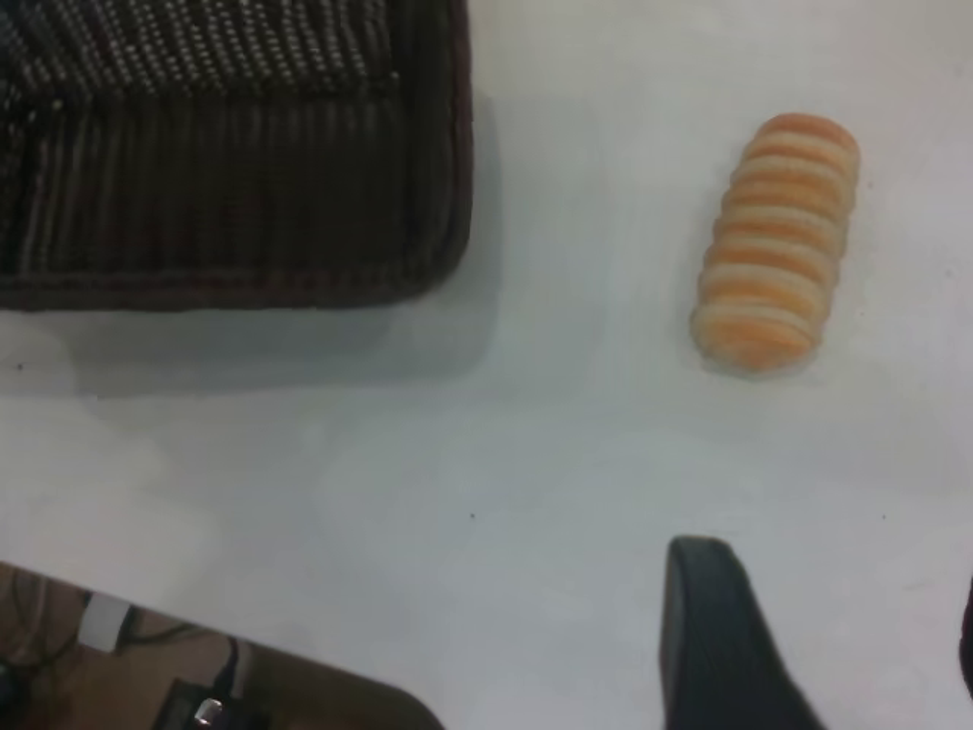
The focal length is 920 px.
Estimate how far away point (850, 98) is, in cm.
53.2
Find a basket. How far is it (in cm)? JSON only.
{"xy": [228, 181], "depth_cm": 53.7}
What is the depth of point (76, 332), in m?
0.52
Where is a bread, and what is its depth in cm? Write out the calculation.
Location: (776, 239)
Opposite edges: (713, 227), (841, 260)
Span in the image = sqrt((841 - 713)**2 + (260 - 227)**2) = 132 px
Actual span ~ 6.4 cm
Depth = focal length * actual span / span in the image = 920 * 6.4 / 132 = 44.6 cm
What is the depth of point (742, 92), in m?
0.54
